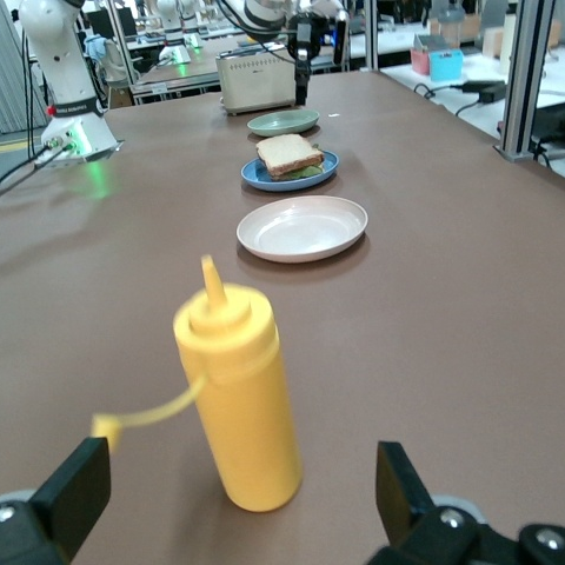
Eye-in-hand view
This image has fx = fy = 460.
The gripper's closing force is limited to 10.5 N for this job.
Determine the left-right offset of the upright yellow bottle at pixel x=239, y=399 from the fingertips. Report lengths in cm. Round it.
1 cm to the left
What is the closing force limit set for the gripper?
10.5 N
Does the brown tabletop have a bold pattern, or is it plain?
The brown tabletop is plain, with no bold pattern.
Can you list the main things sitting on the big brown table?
There is a squeeze bottle, a white plate, a blue plate holding a sandwich, a green plate, a toaster and robot arms.
how far is the upright yellow bottle at pixel x=239, y=399 in front of gripper along the direction its pointing
Report lengths in cm. Round it.
9 cm
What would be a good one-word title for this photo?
Robotics
